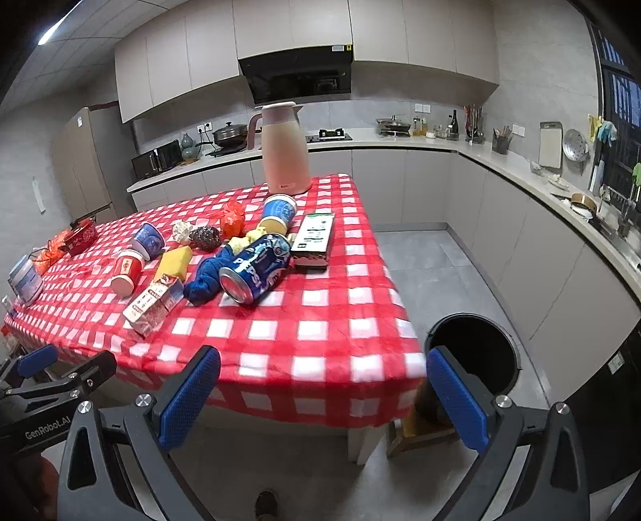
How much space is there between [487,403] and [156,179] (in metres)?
2.450

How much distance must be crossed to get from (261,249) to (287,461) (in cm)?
96.1

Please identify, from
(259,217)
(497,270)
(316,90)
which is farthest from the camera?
(316,90)

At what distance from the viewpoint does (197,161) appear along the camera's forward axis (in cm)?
184.6

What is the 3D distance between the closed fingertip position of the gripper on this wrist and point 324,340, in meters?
0.153

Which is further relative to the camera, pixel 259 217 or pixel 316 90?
pixel 316 90

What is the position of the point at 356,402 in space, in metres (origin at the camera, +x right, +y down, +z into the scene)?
(0.037, 0.139, 0.244)

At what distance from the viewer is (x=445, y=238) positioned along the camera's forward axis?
6.519ft

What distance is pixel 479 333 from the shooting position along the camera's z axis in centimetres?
52.1

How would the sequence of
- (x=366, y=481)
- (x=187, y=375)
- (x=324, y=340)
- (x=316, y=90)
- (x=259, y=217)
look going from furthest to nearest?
(x=316, y=90) → (x=366, y=481) → (x=259, y=217) → (x=324, y=340) → (x=187, y=375)

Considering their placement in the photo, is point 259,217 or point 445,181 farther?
point 445,181

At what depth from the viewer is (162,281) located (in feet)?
1.141

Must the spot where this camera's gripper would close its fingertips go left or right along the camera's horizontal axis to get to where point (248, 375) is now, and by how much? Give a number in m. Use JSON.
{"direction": "left", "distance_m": 0.082}

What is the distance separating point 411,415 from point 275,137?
0.823 meters

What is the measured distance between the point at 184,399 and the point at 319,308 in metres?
0.250

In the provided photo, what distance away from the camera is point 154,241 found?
450 mm

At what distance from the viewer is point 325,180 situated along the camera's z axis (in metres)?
0.730

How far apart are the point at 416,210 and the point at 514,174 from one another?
1.015 meters

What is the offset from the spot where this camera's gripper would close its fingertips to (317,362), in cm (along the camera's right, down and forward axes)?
(-0.7, 5.7, 12.5)

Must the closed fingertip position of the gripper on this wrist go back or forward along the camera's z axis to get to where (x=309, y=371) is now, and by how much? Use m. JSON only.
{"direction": "forward", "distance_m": 0.116}

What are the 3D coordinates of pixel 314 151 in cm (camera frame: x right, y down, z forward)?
(-5.8, -92.9, 167.0)

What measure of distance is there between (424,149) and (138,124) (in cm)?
290.9

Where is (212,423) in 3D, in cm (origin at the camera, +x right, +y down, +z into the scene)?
(-51.4, 69.1, 92.2)

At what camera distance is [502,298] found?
4.281ft

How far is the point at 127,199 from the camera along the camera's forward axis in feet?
5.970

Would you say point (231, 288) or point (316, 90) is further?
point (316, 90)

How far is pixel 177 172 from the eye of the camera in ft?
5.598
